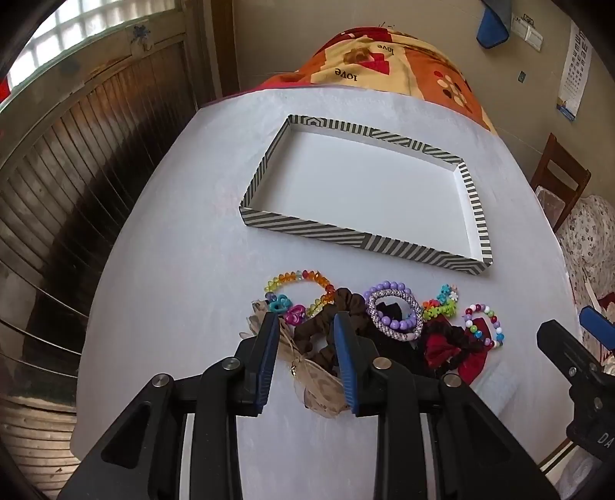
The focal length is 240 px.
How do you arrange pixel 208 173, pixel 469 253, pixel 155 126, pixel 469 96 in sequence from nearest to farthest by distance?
pixel 469 253 < pixel 208 173 < pixel 155 126 < pixel 469 96

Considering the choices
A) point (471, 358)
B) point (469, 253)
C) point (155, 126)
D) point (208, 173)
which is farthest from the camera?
point (155, 126)

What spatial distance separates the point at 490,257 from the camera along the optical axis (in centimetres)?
24.4

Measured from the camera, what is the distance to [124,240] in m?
0.266

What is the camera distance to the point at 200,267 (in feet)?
0.839

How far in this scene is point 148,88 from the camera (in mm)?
332

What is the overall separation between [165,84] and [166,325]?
555 millimetres

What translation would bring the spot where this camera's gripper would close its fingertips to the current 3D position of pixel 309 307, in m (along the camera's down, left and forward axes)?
(0.016, -0.003, 0.110)

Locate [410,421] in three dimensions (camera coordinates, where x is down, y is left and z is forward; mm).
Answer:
(45, -29, 49)

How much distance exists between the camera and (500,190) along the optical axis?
1.225 feet

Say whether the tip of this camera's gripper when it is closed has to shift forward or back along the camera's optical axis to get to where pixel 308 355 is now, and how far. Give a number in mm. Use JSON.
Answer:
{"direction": "forward", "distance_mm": 66}

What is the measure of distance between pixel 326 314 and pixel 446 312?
138 mm

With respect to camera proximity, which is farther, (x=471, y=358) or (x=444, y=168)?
(x=444, y=168)

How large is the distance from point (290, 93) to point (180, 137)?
24.3 centimetres

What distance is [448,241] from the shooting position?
29.1 cm

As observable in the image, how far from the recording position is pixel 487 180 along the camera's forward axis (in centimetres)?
38.1

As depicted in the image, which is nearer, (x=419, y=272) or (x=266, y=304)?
(x=266, y=304)

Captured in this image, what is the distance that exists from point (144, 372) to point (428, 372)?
29.9 centimetres

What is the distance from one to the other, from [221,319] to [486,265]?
32.5cm

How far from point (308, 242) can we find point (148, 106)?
489mm

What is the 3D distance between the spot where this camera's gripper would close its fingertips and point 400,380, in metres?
0.072

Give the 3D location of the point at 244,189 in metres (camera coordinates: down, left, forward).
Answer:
(-0.097, 0.089, 0.317)

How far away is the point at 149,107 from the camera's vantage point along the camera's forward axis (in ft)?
1.190

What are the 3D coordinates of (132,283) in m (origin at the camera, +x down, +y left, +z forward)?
(0.032, 0.221, 0.238)

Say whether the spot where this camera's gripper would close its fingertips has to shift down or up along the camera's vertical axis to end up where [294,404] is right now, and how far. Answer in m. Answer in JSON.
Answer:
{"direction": "down", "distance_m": 0.103}

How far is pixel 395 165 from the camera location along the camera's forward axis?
36.2cm

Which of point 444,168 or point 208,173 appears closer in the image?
point 208,173
